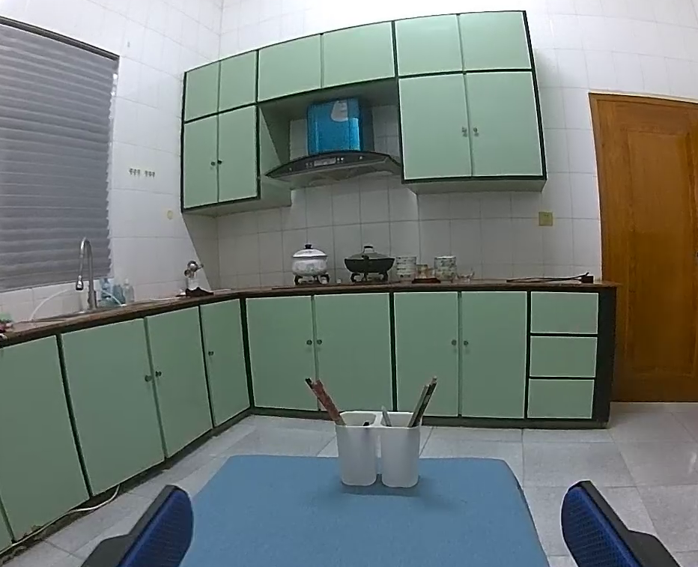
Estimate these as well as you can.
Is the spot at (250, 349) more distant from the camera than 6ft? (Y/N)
Y
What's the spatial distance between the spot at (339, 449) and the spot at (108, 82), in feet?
8.8
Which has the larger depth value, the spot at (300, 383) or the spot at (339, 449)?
spot at (300, 383)
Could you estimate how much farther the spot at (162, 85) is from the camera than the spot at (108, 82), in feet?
1.6
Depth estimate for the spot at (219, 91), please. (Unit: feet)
9.6
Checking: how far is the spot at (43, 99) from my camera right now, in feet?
6.3
